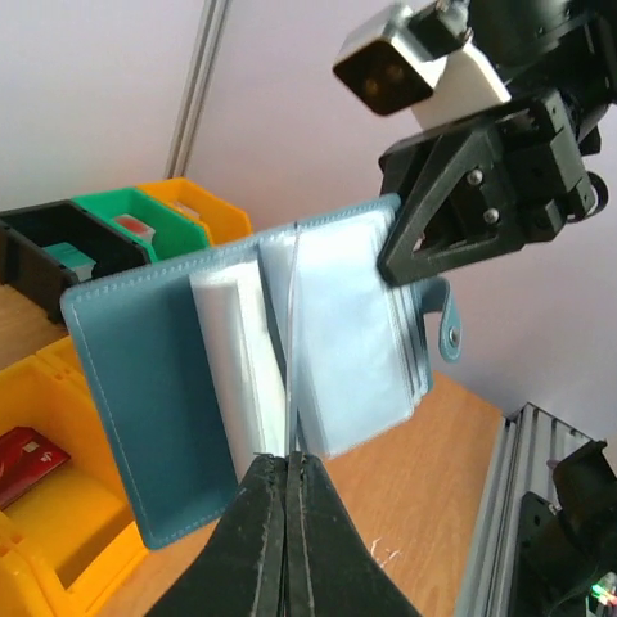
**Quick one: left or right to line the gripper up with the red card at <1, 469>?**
Left

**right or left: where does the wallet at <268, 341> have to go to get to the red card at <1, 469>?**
Left

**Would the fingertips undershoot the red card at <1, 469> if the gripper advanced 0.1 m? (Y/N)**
Y

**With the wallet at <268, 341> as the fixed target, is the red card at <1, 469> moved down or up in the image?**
Up

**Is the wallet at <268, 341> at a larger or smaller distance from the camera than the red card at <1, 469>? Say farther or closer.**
Closer

